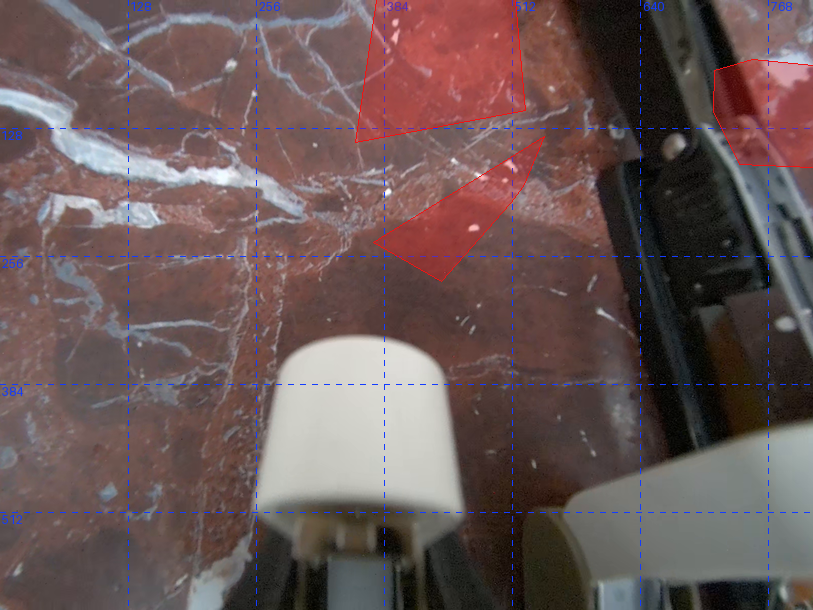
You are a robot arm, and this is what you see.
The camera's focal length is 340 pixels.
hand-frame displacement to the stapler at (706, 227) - Right: 9.6 cm, up: 6.4 cm, forward: 3.0 cm
